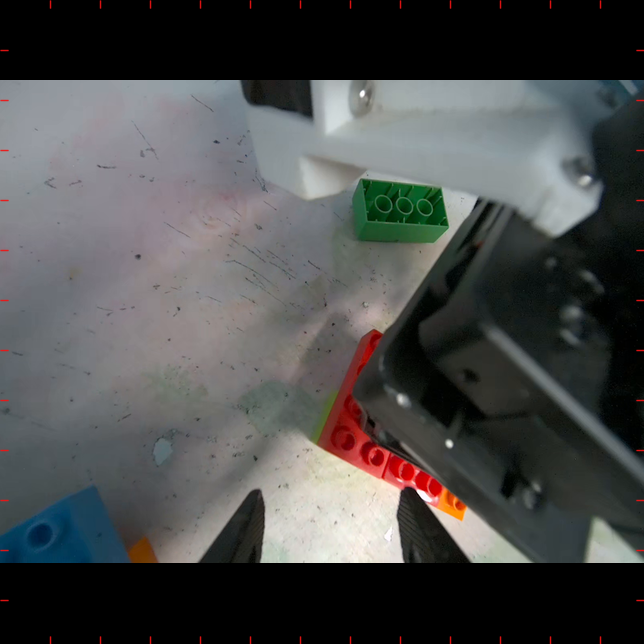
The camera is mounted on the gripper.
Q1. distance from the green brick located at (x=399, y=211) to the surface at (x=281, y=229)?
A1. 8.0 cm

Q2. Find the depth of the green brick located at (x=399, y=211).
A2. 18.4 cm

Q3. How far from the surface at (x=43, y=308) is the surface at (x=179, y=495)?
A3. 11.8 cm

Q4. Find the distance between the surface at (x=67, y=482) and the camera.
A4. 13.1 cm

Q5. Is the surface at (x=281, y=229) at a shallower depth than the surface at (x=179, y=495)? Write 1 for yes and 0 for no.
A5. 0

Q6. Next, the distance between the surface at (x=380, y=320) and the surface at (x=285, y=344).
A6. 6.5 cm

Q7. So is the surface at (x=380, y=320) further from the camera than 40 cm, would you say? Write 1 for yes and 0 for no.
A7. 0

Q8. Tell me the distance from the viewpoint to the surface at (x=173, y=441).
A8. 14.3 cm

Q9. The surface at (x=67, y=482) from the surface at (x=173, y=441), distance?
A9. 4.8 cm

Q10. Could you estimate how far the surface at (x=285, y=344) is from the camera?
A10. 16.7 cm

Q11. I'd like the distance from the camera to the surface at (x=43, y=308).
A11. 14.9 cm

